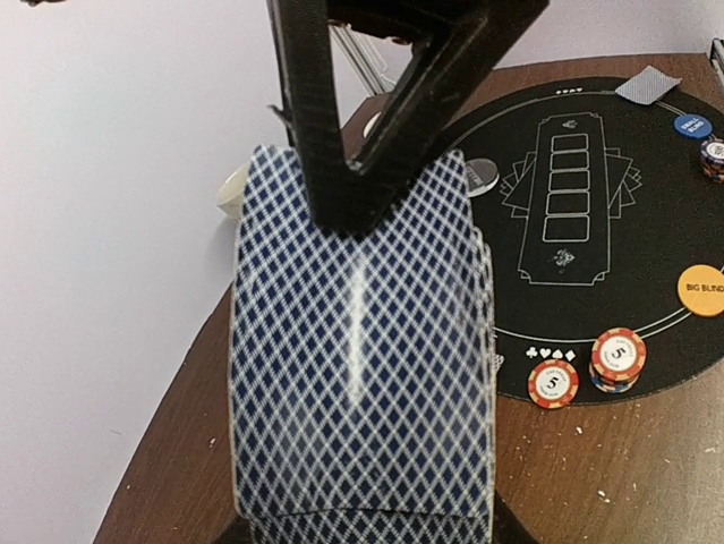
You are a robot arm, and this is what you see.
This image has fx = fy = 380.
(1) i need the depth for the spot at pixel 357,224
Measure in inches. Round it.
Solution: 3
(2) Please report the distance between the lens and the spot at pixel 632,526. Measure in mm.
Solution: 164
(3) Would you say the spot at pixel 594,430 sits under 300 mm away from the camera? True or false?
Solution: True.
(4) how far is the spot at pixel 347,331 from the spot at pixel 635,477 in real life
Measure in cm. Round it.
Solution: 25
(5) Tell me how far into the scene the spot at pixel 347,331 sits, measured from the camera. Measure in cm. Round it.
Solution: 7
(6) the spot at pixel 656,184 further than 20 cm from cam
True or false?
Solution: True.
